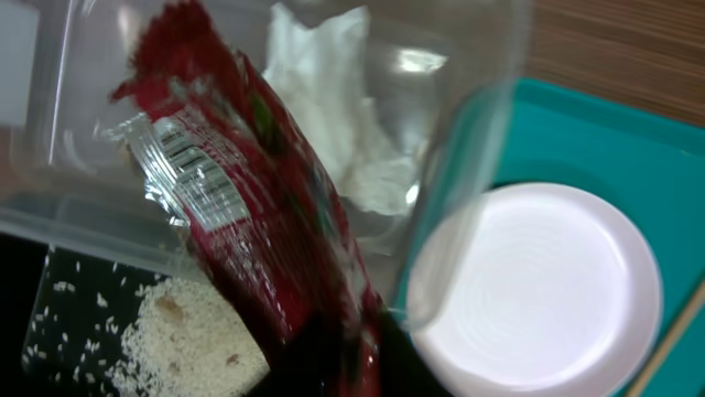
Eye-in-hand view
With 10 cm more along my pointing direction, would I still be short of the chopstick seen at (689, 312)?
Yes.
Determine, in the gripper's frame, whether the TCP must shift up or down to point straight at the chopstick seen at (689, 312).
Down.
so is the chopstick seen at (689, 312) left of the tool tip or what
No.
